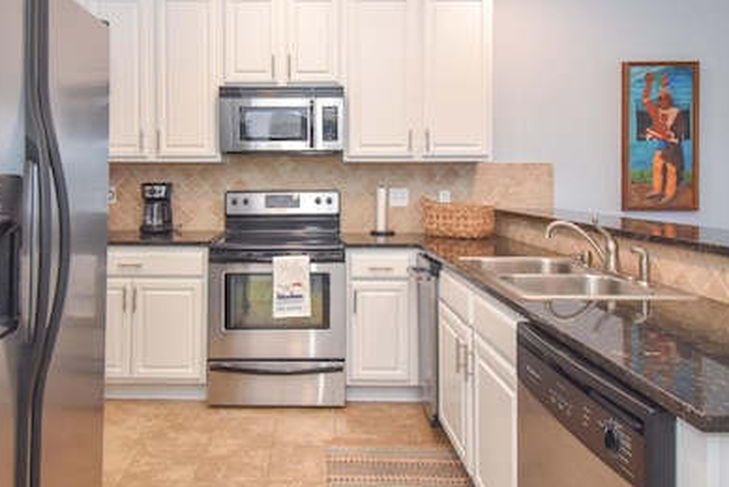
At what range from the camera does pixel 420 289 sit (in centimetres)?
296

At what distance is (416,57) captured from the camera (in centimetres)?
327

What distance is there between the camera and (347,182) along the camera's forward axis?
3.61 meters

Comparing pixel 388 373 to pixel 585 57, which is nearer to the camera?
pixel 388 373

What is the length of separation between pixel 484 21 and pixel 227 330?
2277 mm

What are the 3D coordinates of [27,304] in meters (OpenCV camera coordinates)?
(-0.69, 0.12, 1.11)

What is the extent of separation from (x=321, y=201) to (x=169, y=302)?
1104mm

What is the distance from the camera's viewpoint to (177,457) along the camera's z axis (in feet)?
8.36

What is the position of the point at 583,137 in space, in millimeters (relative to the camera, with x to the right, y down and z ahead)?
(1401, -696, 3747)

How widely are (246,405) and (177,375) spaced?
408 mm

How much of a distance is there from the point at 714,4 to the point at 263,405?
374 centimetres

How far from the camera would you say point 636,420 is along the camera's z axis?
107 cm

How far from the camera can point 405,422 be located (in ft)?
9.81

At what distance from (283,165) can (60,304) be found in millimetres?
2461

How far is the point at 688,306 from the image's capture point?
1.70 m

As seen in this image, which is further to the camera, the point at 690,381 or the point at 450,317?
the point at 450,317

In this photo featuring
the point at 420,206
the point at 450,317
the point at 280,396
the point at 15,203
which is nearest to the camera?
the point at 15,203

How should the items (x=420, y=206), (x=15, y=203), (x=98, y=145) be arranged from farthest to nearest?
(x=420, y=206), (x=98, y=145), (x=15, y=203)

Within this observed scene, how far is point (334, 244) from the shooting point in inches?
121

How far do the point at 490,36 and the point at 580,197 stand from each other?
3.99ft

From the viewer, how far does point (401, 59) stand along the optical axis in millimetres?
3259

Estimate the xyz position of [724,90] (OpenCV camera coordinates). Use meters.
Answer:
(2.30, -1.00, 3.78)
